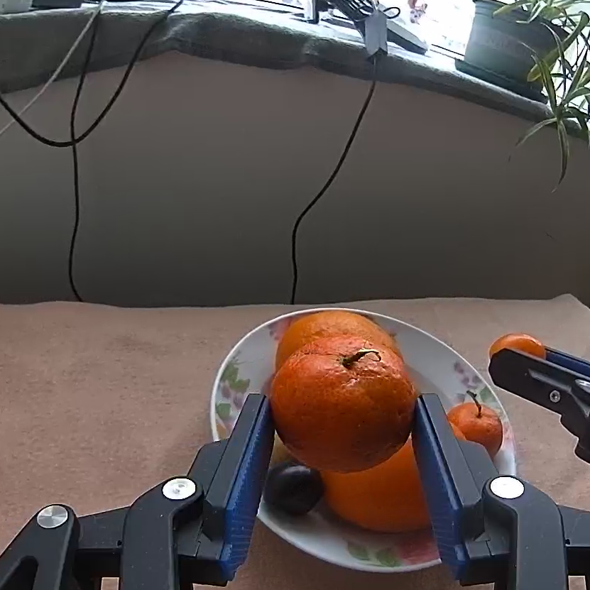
**Which statement about distance from the camera is false: the potted plant is nearer or the mandarin at <341, 399> is nearer?**
the potted plant is nearer

**Would turning the camera left swing it toward or away from the potted plant?**
away from

**If a cursor that belongs on the mandarin at <341, 399> sat on the potted plant instead, which way would it be off, right or left?**
right

**If the true camera distance of the mandarin at <341, 399> were mistakenly recorded as the distance of the potted plant, would the recorded value for the potted plant be too high or too low?**
too low

**If this photo were flipped upside down, would the potted plant appear below the mandarin at <341, 399>?**
yes

